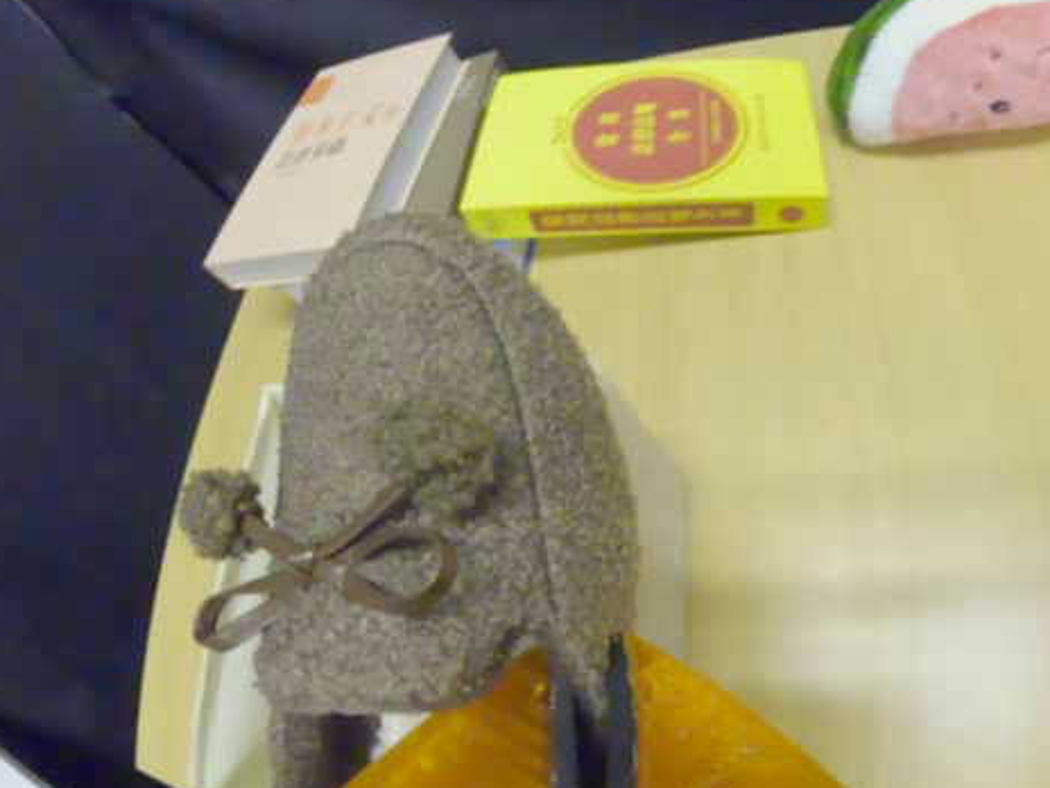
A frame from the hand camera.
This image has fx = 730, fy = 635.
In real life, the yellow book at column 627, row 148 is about 27 cm long.
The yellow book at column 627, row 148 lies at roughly 53 cm from the camera.
